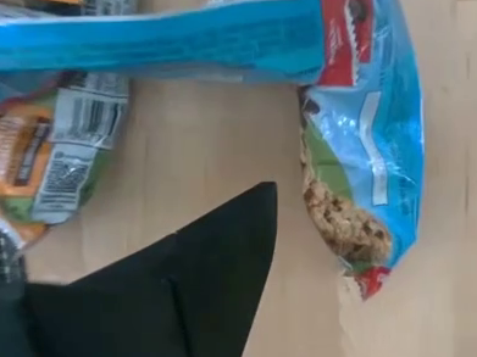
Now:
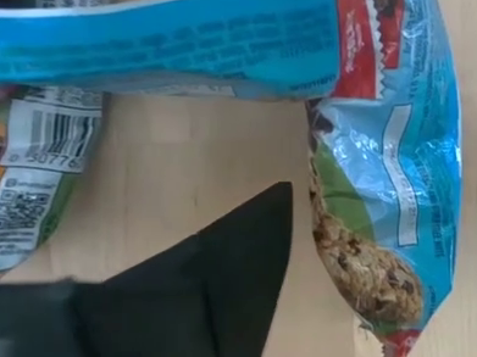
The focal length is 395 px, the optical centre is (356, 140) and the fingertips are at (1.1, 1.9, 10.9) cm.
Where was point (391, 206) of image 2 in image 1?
[366, 172]
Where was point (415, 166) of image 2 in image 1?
[385, 142]
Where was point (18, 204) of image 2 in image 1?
[65, 172]
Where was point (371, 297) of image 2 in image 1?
[350, 243]
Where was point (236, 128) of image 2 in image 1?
[237, 114]
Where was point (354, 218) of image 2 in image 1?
[336, 182]
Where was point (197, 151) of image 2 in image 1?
[205, 134]
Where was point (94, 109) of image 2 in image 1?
[123, 96]
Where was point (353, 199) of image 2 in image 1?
[335, 166]
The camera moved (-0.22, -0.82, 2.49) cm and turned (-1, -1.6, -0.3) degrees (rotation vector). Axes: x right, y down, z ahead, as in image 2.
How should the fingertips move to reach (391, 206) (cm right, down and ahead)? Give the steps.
Same point in image 1: (366, 172)
Lens distortion: small
Corrected for the turn = (366, 172) rotated by (1, 1.6, 0.3) degrees = (377, 165)
Shift in y = 165 − 206 = -41 px
Pixels from centre = 165 − 140 = 25 px
Depth = (focal length × move down − pixels from centre × move ahead) ÷ shift = (395 × (-0.82) − 25 × 2.49) ÷ (-41) = (-323.9 − 62.25) ÷ (-41) = -386.15 ÷ (-41) = 9.4 cm
Right of the camera = (x − centre x) × depth ÷ focal length = (391 − 356) × 9.4 ÷ 395 = 0.8 cm
Down from the camera = (y − centre y) × depth ÷ focal length = (206 − 140) × 9.4 ÷ 395 = 1.6 cm
From the fingertips = (right, down, depth) − fingertips = (0.8, 1.6, 9.4) − (1.1, 1.9, 10.9) = (-0.3, -0.3, -1.5) cm
Is that point where the fingertips would close? yes
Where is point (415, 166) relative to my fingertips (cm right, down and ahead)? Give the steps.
Same point in image 1: (385, 142)
Lens distortion: small
Corrected for the turn = (385, 142) rotated by (1, 1.6, 0.3) degrees = (396, 135)
Shift in y = 135 − 166 = -31 px
Pixels from centre = 135 − 140 = -5 px
Depth = (focal length × move down − pixels from centre × move ahead) ÷ shift = (395 × (-0.82) − (-5) × 2.49) ÷ (-31) = (-323.9 − (-12.45)) ÷ (-31) = -311.45 ÷ (-31) = 10.0 cm
Right of the camera = (x − centre x) × depth ÷ focal length = (415 − 356) × 10.0 ÷ 395 = 1.5 cm
Down from the camera = (y − centre y) × depth ÷ focal length = (166 − 140) × 10.0 ÷ 395 = 0.7 cm
From the fingertips = (right, down, depth) − fingertips = (1.5, 0.7, 10.0) − (1.1, 1.9, 10.9) = (0.4, -1.2, -0.9) cm
Is that point where the fingertips would close? maybe
